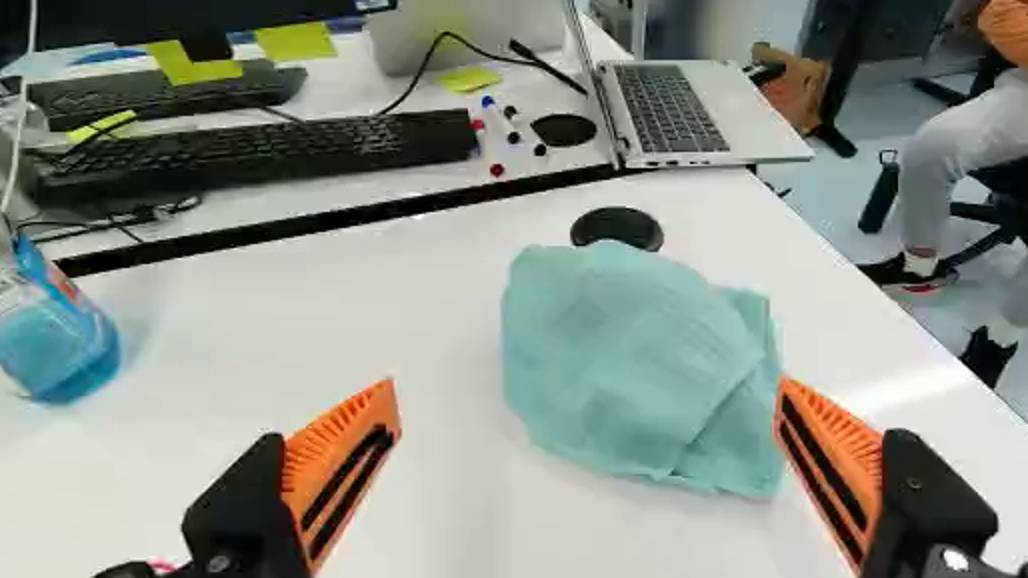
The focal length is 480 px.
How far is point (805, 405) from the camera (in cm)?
15.6
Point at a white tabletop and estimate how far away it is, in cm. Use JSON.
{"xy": [405, 531], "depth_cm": 27.1}
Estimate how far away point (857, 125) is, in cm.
231.5
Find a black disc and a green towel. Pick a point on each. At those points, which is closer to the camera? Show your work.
Black disc: pixel (617, 227), depth ≈ 47.3 cm
Green towel: pixel (633, 359), depth ≈ 31.2 cm
Depths: 31.2 < 47.3
Closer to the camera: green towel
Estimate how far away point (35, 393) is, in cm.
31.2
